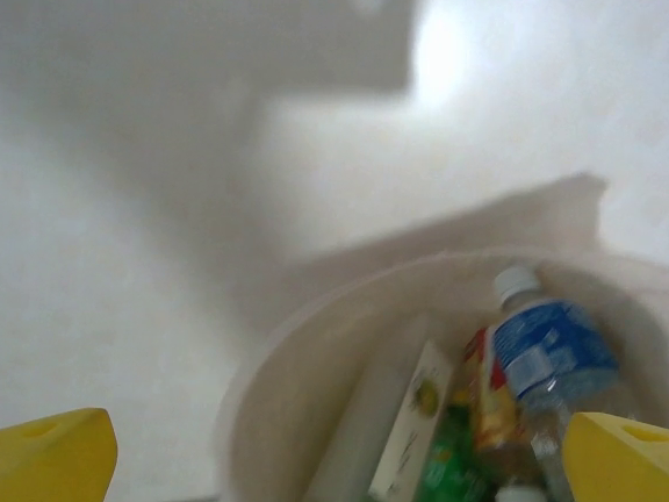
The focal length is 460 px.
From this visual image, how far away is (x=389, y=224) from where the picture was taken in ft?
1.31

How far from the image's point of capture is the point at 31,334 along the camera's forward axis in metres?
0.50

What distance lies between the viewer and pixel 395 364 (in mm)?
352

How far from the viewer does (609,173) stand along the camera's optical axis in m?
0.36

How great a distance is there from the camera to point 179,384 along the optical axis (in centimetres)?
52.1

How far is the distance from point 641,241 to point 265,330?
35.6 cm

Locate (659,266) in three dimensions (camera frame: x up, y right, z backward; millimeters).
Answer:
(-9, 189, -263)

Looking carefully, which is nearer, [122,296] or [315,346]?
[315,346]

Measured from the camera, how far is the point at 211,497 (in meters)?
0.63

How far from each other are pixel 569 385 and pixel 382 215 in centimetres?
19.8

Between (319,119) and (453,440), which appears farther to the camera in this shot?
(319,119)

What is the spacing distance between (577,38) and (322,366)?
0.31m

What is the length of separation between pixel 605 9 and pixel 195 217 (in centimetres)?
35.0

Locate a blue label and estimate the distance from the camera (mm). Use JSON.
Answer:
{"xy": [547, 353], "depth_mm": 265}

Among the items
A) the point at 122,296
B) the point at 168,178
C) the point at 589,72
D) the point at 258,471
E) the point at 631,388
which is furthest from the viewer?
the point at 122,296

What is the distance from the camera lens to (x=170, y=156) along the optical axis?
1.247 feet

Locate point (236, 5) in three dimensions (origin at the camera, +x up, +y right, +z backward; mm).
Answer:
(172, -69, -320)

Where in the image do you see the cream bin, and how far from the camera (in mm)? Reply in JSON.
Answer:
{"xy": [315, 406], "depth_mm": 366}

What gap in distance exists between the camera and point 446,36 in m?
0.32
